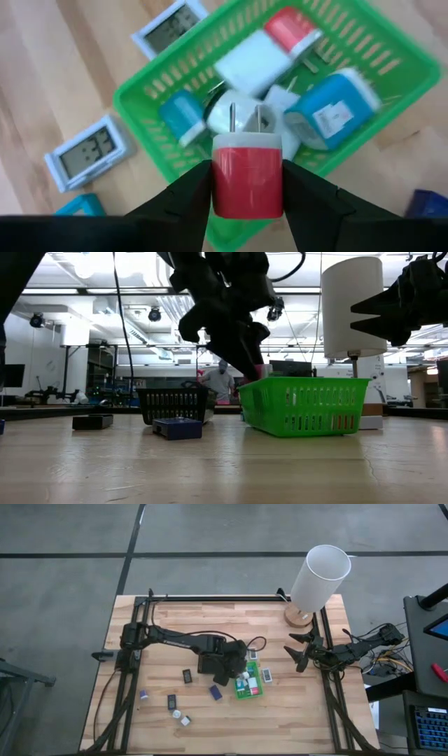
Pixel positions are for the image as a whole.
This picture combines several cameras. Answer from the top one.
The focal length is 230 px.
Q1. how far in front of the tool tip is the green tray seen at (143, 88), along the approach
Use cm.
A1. 4.3

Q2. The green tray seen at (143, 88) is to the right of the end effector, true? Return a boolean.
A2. False

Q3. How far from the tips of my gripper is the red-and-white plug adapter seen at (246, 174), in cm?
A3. 2.1

